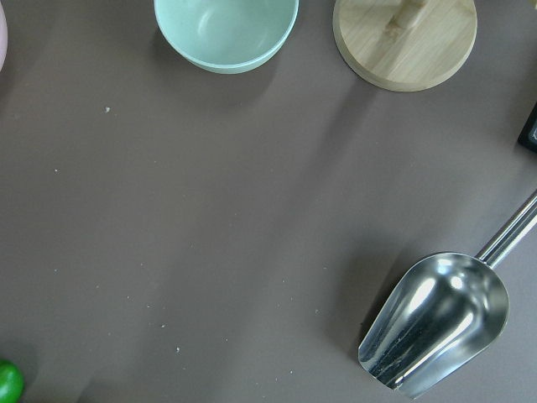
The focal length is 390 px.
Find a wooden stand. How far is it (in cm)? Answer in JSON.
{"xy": [407, 45], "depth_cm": 40.1}
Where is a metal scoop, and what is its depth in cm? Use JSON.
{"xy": [445, 312], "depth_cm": 36.9}
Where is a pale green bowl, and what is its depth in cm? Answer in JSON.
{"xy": [228, 37], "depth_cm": 41.0}
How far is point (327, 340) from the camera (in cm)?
38.4
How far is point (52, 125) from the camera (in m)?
0.407
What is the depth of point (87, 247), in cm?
39.4
